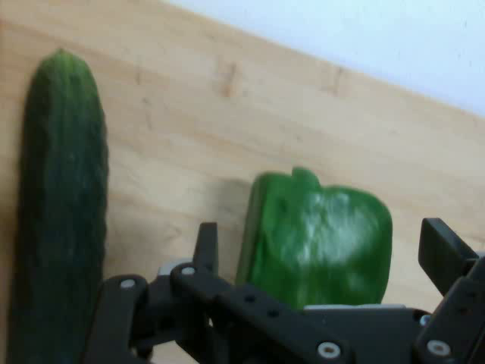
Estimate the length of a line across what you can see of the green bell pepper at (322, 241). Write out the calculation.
Physical size ≈ 6.7 cm
Edges: (245, 228), (391, 253)
Size in the image = sqrt((391 - 245)^2 + (253 - 228)^2) = 148 px
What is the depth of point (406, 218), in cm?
27.2
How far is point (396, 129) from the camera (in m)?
0.284
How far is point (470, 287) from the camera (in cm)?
11.5
